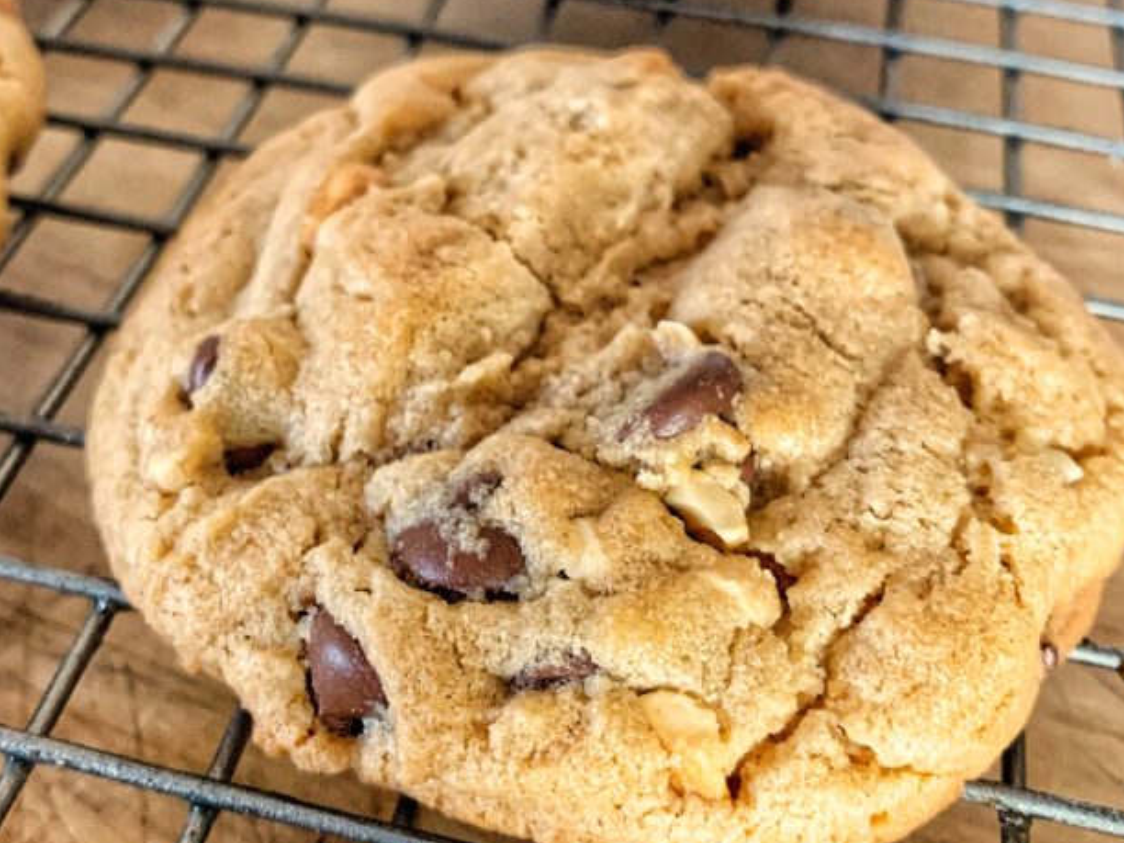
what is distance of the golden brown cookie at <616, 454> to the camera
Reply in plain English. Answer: Looks like 0.181 metres.
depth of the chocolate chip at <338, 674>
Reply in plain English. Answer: Somewhere near 0.173 metres.
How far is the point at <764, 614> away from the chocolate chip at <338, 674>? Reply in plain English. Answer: Just about 0.033 metres.
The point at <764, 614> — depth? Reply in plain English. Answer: About 0.173 metres from the camera.
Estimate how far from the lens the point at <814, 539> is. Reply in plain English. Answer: Roughly 0.177 metres.
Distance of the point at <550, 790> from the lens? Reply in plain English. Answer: Maybe 0.168 metres.
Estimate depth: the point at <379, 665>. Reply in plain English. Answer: The point at <379, 665> sits about 0.171 metres away.
